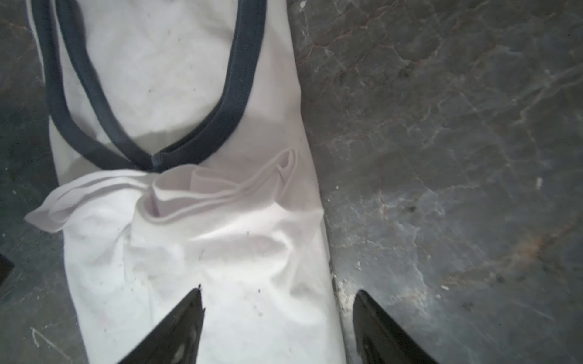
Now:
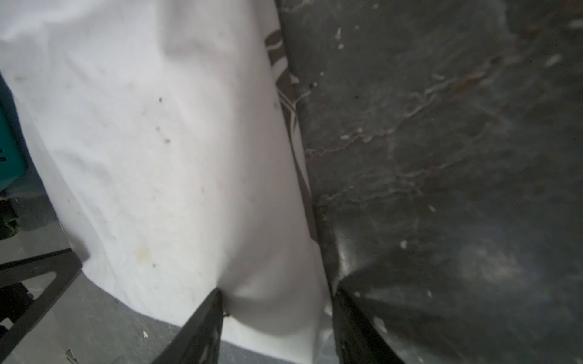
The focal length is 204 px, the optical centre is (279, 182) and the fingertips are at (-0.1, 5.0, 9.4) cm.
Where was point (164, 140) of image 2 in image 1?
[258, 314]
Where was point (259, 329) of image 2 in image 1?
out of view
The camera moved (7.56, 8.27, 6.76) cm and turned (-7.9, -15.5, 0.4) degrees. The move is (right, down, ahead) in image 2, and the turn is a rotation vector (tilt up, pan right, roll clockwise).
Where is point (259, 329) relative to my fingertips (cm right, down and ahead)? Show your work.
Match in image 1: out of view, so can't triangulate
Estimated depth ≈ 9.0 cm
Right of the camera ≈ -0.9 cm
Down from the camera ≈ 6.1 cm
From the fingertips = (right, down, depth) - fingertips = (-0.9, 6.1, 9.0) - (-0.1, 5.0, 9.4) = (-0.8, 1.1, -0.4) cm
Is that point where the fingertips would close? yes
